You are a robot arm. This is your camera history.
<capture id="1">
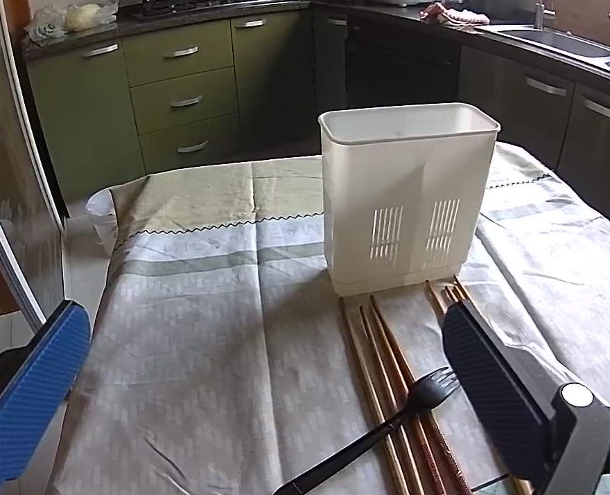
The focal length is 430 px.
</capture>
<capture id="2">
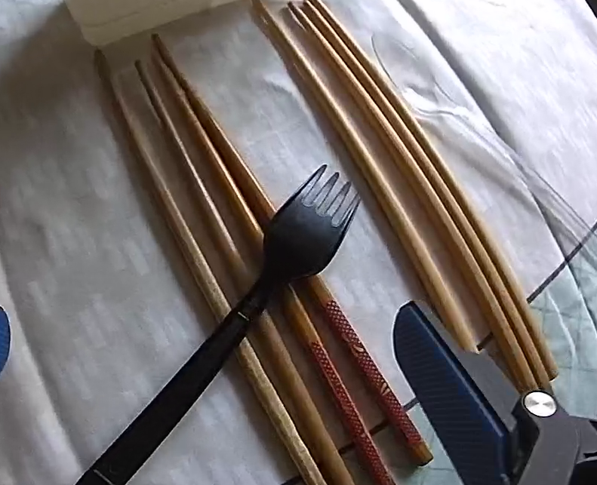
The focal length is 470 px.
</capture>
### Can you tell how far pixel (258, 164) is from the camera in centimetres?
19.3

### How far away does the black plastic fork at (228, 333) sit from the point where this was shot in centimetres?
16.4

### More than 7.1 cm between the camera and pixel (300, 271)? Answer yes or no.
Yes.

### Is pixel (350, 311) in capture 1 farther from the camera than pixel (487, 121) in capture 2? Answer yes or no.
Yes.

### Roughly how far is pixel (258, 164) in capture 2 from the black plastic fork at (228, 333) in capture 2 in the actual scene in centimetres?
7.2

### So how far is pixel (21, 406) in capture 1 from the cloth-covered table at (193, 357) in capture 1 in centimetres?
27.5

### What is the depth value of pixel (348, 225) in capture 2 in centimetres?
18.2

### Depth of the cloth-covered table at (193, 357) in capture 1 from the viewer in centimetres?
33.8

